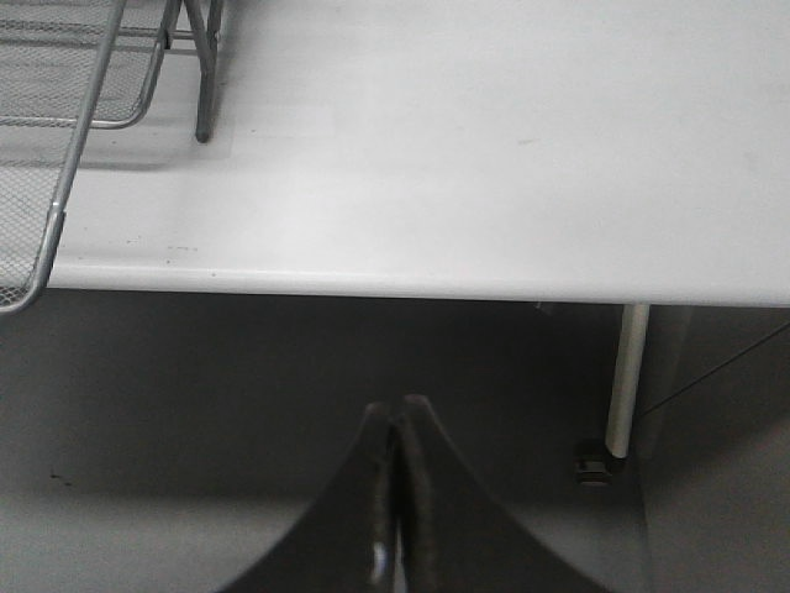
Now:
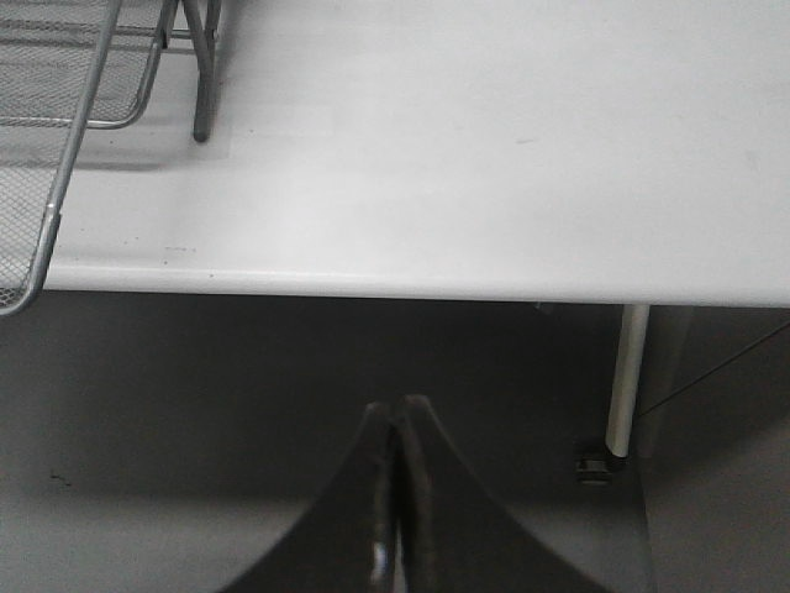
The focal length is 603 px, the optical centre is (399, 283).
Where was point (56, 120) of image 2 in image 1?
[59, 120]
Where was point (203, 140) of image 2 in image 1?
[205, 140]
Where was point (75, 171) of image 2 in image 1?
[79, 170]
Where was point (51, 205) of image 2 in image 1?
[55, 204]
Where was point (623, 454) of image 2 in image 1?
[623, 454]
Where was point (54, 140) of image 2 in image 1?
[58, 139]
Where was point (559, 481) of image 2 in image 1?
[559, 481]
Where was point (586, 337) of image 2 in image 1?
[586, 339]
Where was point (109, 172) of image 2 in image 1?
[112, 171]
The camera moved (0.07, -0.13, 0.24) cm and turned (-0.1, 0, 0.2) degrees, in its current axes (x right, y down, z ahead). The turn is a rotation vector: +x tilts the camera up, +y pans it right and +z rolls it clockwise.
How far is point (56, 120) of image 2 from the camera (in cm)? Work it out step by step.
Match in image 1: (59, 120)
Lens distortion: small
Without the rotation = (59, 120) rotated by (0.1, 0, -0.2) degrees = (58, 120)
Shift in x = 58 - 56 = 2 px, too small to triangulate
Depth ≈ 40.0 cm
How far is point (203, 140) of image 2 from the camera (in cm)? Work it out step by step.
Match in image 1: (205, 140)
Lens distortion: small
Without the rotation = (205, 140) rotated by (0.1, 0, -0.2) degrees = (204, 140)
Shift in x = 204 - 203 = 1 px, too small to triangulate
Depth ≈ 45.5 cm
